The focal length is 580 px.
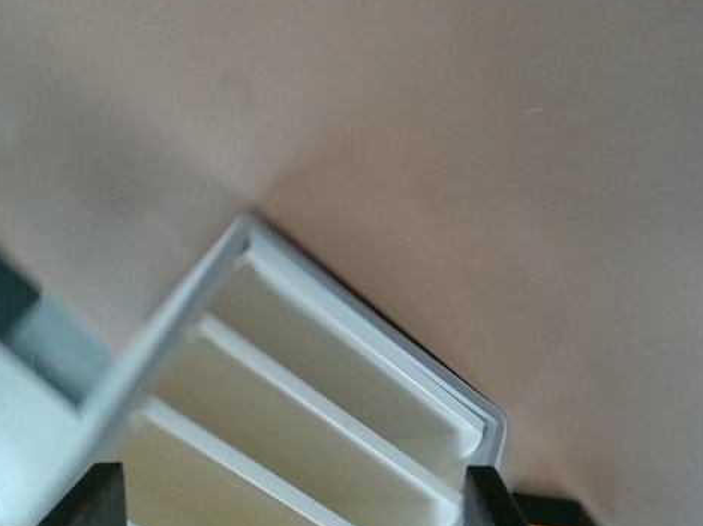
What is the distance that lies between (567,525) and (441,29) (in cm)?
47.9

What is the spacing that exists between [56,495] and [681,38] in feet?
1.171

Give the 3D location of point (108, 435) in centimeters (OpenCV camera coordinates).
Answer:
(-14.1, 10.0, 32.8)

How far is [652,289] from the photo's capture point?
0.334 meters

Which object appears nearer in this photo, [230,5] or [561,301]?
[230,5]

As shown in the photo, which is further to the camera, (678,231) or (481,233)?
(481,233)

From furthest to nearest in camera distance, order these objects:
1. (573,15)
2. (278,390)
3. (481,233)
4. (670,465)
(670,465)
(278,390)
(481,233)
(573,15)

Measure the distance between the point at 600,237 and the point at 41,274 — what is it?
25.98 inches

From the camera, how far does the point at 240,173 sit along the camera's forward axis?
1.349 feet

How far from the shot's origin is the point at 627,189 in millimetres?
295

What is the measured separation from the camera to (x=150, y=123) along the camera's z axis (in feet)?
1.358

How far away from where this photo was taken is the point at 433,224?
0.369 metres

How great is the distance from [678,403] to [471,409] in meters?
0.155

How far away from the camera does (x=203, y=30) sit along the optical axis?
33.4cm

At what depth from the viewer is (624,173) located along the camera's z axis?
0.948ft

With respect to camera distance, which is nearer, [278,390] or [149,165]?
[278,390]

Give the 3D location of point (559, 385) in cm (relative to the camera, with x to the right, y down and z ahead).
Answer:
(15.5, 9.2, 43.5)

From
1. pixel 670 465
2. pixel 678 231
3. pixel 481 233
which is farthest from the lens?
pixel 670 465

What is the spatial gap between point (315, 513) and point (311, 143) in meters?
0.237

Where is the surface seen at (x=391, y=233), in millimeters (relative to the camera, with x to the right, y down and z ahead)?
(27, -20, 391)

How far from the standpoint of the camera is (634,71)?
0.253m

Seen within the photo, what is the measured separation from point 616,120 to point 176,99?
26.7 cm

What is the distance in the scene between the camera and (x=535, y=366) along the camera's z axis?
43.1 centimetres
